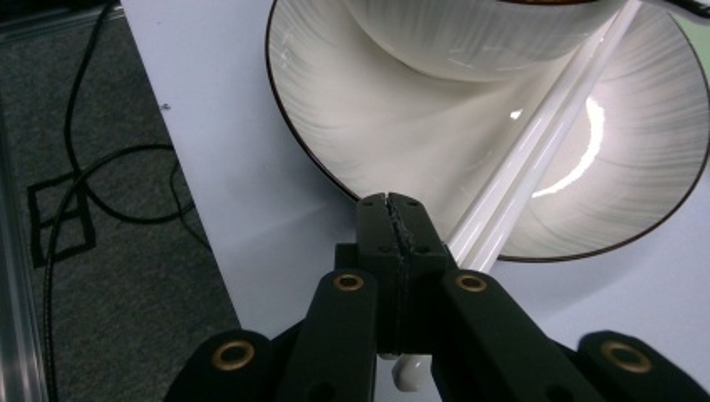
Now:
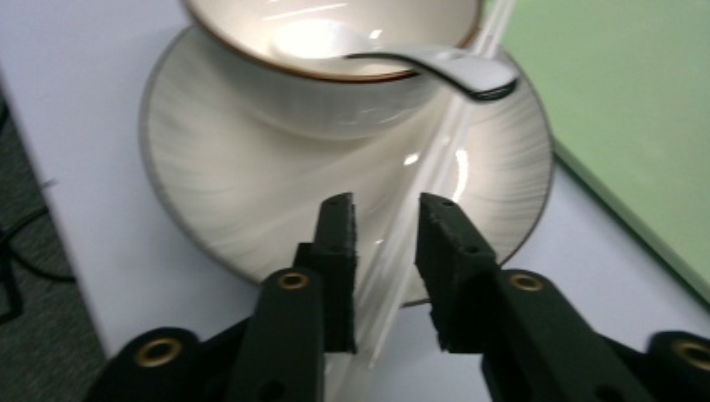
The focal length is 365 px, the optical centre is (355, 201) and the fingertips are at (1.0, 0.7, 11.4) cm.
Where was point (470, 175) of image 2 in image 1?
[605, 136]
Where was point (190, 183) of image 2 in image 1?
[307, 115]
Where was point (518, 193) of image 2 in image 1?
[664, 159]
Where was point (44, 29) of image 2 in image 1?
out of view
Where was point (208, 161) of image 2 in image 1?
[322, 95]
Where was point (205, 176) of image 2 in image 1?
[320, 110]
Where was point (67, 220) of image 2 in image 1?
[180, 146]
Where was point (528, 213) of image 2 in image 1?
[677, 180]
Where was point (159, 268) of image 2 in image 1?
[268, 201]
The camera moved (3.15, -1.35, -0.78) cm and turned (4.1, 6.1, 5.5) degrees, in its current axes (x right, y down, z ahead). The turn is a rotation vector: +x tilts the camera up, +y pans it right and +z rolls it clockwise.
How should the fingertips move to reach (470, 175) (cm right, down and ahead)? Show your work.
In image 1: (605, 136)
Lens distortion: small
Corrected for the turn = (605, 136) rotated by (-4.1, -6.1, -5.5) degrees = (544, 146)
Disparity in x = 544 − 470 = 74 px
Pixels from centre = 544 − 355 = 189 px
Depth = (focal length × move right − pixels from centre × move ahead) ÷ disparity = (365 × 3.15 − 189 × (-0.78)) ÷ 74 = (1149.75 − (-147.42)) ÷ 74 = 1297.17 ÷ 74 = 17.5 cm
Right of the camera = (x − centre x) × depth ÷ focal length = (470 − 355) × 17.5 ÷ 365 = 5.5 cm
Down from the camera = (y − centre y) × depth ÷ focal length = (175 − 201) × 17.5 ÷ 365 = -1.2 cm
Offset = (right, down, depth) − fingertips = (5.5, -1.2, 17.5) − (1.0, 0.7, 11.4) = (4.5, -1.9, 6.1) cm
If I closed now, would that point be between the fingertips? no
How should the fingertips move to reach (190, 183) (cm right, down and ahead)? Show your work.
In image 1: (307, 115)
Lens distortion: small
Corrected for the turn = (307, 115) rotated by (-4.1, -6.1, -5.5) degrees = (261, 148)
Disparity in x = 261 − 190 = 71 px
Pixels from centre = 261 − 355 = -94 px
Depth = (focal length × move right − pixels from centre × move ahead) ÷ disparity = (365 × 3.15 − (-94) × (-0.78)) ÷ 71 = (1149.75 − 73.32) ÷ 71 = 1076.43 ÷ 71 = 15.2 cm
Right of the camera = (x − centre x) × depth ÷ focal length = (190 − 355) × 15.2 ÷ 365 = -6.9 cm
Down from the camera = (y − centre y) × depth ÷ focal length = (183 − 201) × 15.2 ÷ 365 = -0.7 cm
Offset = (right, down, depth) − fingertips = (-6.9, -0.7, 15.2) − (1.0, 0.7, 11.4) = (-7.9, -1.4, 3.8) cm
If I closed now, would that point be between the fingertips? no
